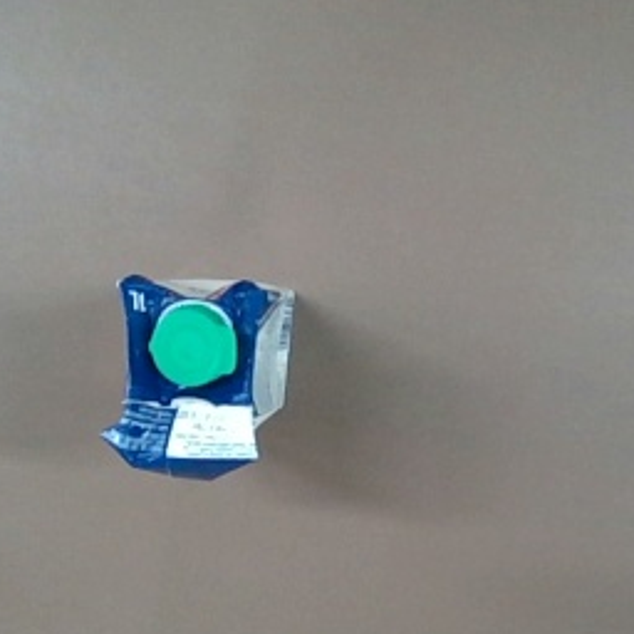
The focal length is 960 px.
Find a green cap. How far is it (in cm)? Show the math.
Position in the image: (194, 345)
Edge pixels: (149, 344), (236, 344)
Size in pixels = 236 - 149 = 87 px
Actual size: about 3.5 cm
Distance = focal length * actual size / size in pixels = 960 * 3.5 / 87 = 38.6 cm
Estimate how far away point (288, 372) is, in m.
0.574
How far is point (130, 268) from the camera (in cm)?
56.9
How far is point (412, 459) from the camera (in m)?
0.577
